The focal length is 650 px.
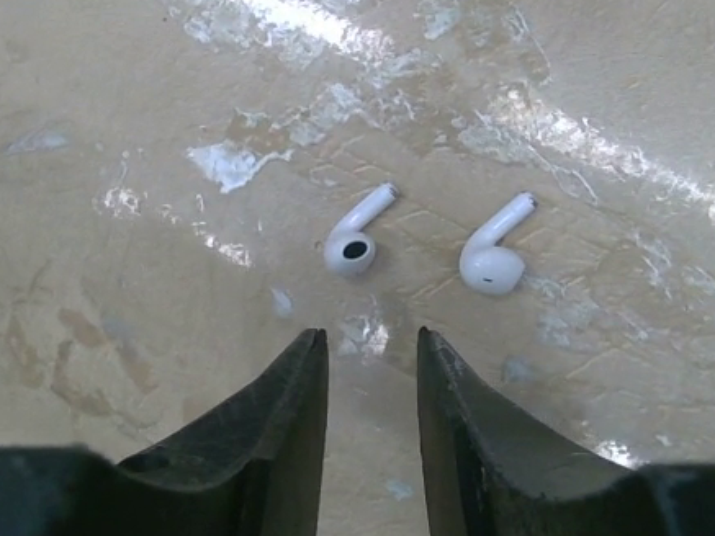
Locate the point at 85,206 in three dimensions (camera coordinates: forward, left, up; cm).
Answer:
(22.0, 9.2, 2.1)

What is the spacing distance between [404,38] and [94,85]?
105 mm

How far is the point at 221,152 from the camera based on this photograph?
20.7 cm

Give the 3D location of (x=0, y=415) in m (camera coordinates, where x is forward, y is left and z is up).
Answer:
(0.235, 0.129, -0.054)

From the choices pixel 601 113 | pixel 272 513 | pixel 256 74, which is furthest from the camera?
pixel 256 74

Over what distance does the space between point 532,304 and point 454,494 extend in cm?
12.3

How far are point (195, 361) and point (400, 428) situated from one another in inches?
2.81

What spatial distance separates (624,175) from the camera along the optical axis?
0.595ft

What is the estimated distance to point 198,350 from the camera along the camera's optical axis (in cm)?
21.5

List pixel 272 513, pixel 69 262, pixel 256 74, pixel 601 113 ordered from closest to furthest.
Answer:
pixel 272 513, pixel 601 113, pixel 256 74, pixel 69 262

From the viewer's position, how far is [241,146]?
8.10 inches

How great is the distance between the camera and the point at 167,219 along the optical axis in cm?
21.4

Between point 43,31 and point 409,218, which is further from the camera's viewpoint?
point 43,31

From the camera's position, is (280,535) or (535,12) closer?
(280,535)

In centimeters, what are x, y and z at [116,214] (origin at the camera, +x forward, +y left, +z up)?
(21.8, 8.1, 1.8)

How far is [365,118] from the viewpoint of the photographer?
7.73 inches

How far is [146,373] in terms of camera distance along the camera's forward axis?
0.723ft

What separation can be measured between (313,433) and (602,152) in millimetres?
122

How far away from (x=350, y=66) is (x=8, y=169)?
4.94 inches

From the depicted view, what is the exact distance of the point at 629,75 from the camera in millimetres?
179

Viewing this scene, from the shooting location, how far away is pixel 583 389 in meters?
0.189

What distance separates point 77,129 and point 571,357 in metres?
0.176

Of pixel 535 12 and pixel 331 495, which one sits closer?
pixel 535 12
